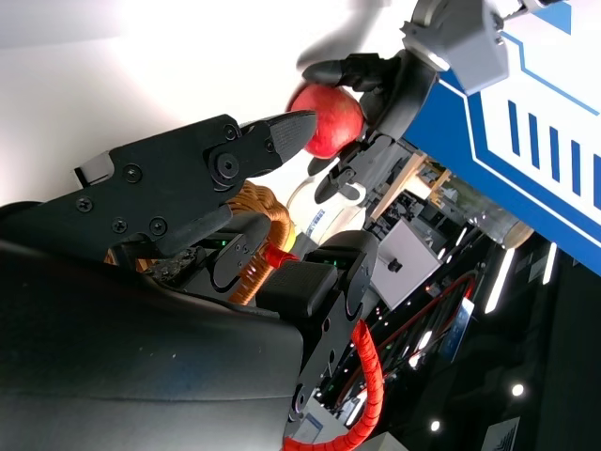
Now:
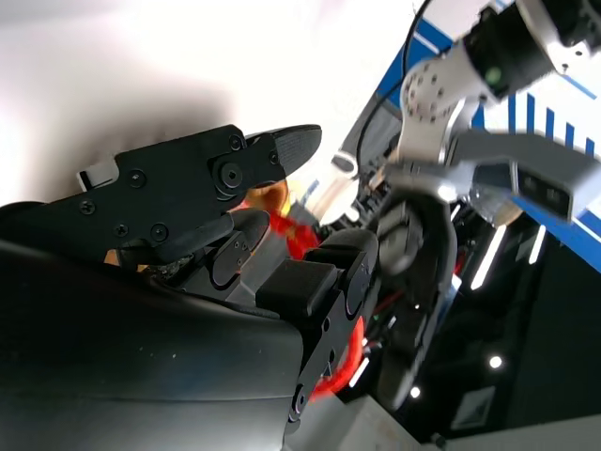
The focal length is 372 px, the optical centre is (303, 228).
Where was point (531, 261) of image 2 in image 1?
[544, 282]
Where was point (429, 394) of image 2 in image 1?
[450, 427]
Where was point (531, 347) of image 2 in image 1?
[553, 372]
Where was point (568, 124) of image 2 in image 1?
[573, 141]
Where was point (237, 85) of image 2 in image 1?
[234, 115]
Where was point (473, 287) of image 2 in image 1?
[487, 310]
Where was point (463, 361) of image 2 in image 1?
[483, 390]
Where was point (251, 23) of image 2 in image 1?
[246, 50]
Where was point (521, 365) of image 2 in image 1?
[545, 393]
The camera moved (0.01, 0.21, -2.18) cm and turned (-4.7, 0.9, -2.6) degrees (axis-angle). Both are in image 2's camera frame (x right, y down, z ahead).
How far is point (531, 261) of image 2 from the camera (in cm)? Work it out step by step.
Same point in image 1: (544, 282)
Lens distortion: small
Corrected for the turn = (544, 282) rotated by (4.7, -0.9, 2.6) degrees = (532, 261)
Parallax in x = 532 - 531 = 1 px, too small to triangulate
Depth ~ 355.7 cm
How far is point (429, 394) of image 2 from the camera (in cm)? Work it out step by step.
Same point in image 1: (450, 427)
Lens distortion: small
Corrected for the turn = (450, 427) rotated by (4.7, -0.9, 2.6) degrees = (430, 394)
Parallax in x = 430 - 429 = 1 px, too small to triangulate
Depth ~ 326.9 cm
